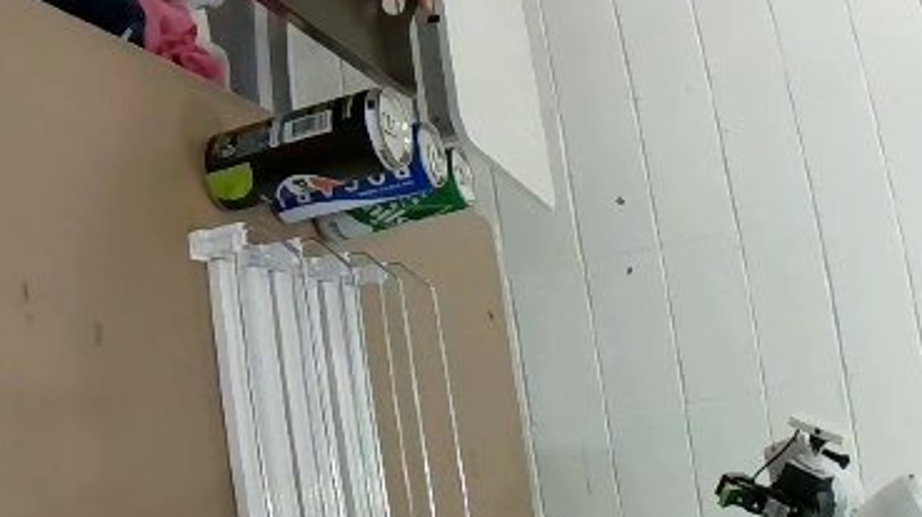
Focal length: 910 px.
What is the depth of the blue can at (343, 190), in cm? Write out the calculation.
Actual size ~ 13.2 cm
Edge pixels: (281, 217), (442, 149)
Size in pixels = sqrt((442 - 281)**2 + (217 - 149)**2) = 175 px
Distance = focal length * actual size / size in pixels = 910 * 13.2 / 175 = 68.6 cm
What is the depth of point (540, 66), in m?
2.228
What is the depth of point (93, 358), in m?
0.449
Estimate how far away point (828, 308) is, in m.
2.041
